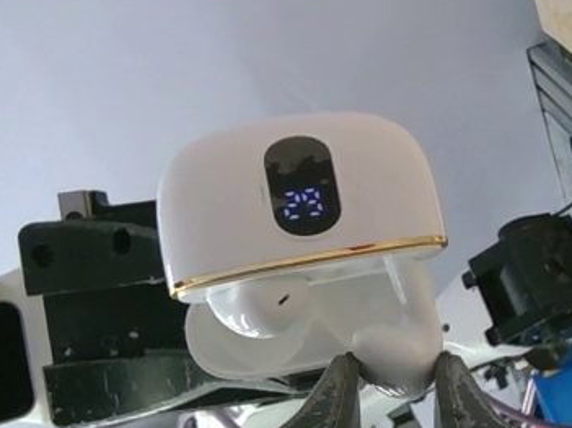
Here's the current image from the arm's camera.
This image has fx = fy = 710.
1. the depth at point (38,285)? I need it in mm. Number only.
233
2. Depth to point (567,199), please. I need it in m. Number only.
0.784
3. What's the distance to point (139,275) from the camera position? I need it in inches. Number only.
8.4
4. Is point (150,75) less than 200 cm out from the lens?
Yes
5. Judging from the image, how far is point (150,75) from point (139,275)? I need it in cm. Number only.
54.3
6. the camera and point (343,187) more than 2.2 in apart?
Yes
